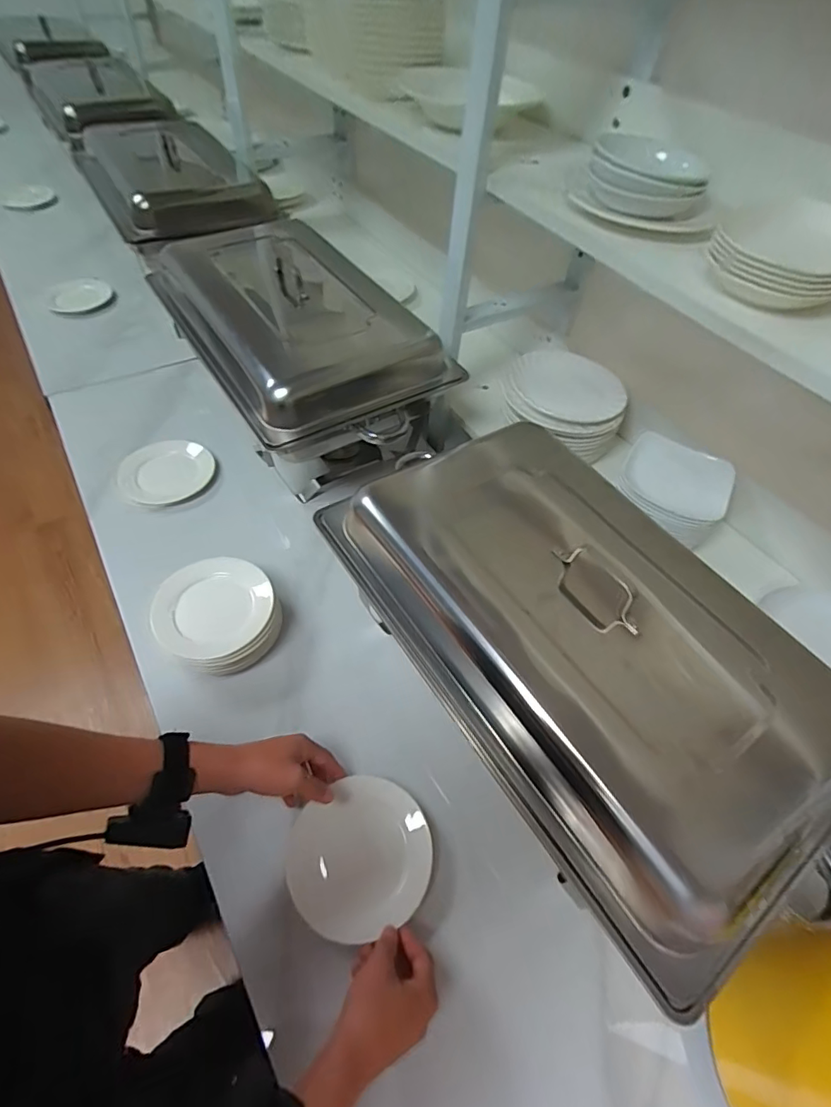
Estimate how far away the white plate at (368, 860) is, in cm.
55.7
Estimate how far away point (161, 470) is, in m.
0.89
